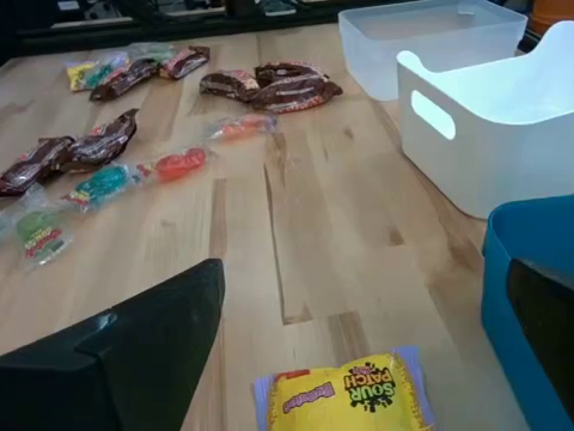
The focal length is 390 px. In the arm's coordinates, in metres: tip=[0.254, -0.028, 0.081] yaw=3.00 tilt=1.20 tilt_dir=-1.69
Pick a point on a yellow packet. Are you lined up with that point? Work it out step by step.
Yellow packet: pixel (344, 392)
Going straight down, the gripper lands at: (375, 409)
Gap right in the image ≈ -0.013 m
Gap up in the image ≈ 0.008 m
Image right, in the arm's axes = (cos(yaw), sin(yaw)) = (cos(3.00), sin(3.00)) = (-0.990, 0.141)
Image up, in the arm's axes = (-sin(yaw), cos(yaw)) = (-0.141, -0.990)
Move = gap right × image right + gap up × image up = -0.013 × (-0.990, 0.141) + 0.008 × (-0.141, -0.990) = (0.012, -0.010) m
Target = tip + move = (0.254, -0.028) + (0.012, -0.010) = (0.266, -0.038) m
Distance to move = √(0.012² + (-0.010)²) = 0.016 m
Lined up (within 0.02 m)? 0.016 < 0.02, so yes
